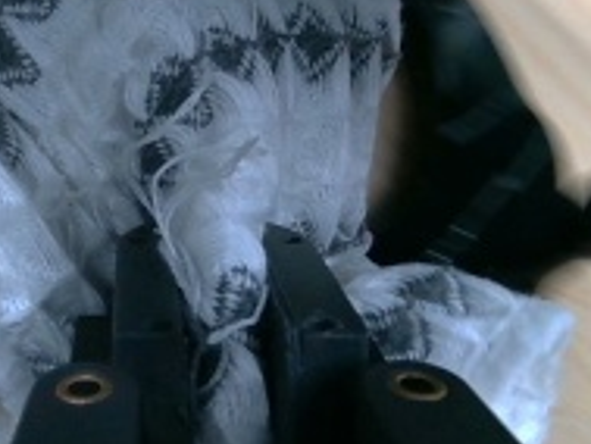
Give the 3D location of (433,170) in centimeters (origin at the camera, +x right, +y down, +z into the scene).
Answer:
(3.8, -1.5, 20.9)

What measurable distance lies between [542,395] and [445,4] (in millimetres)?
186

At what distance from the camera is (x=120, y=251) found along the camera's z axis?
8.9 cm

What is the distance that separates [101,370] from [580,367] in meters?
0.156

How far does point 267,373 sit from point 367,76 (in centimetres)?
6.5

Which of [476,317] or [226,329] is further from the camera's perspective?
[476,317]

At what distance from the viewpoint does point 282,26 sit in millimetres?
114

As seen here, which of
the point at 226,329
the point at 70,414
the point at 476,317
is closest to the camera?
the point at 70,414

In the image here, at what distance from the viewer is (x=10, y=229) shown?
0.086m

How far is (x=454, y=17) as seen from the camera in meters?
0.270

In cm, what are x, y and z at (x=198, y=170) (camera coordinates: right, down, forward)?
(-1.4, -0.7, 9.5)

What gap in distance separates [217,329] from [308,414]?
0.60 inches

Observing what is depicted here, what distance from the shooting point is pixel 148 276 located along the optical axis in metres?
0.085

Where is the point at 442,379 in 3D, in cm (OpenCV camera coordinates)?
(1.5, 1.6, 7.5)

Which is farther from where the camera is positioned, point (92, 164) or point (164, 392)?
point (92, 164)

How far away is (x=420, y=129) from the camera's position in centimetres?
21.8

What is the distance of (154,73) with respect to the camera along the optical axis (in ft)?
0.323

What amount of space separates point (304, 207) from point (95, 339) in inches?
1.78

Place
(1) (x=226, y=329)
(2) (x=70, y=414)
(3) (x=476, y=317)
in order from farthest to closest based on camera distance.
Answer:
1. (3) (x=476, y=317)
2. (1) (x=226, y=329)
3. (2) (x=70, y=414)

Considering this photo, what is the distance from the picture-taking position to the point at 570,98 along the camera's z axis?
28.4 centimetres

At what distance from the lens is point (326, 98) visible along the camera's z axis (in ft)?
0.395

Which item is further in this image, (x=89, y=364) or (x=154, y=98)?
(x=154, y=98)
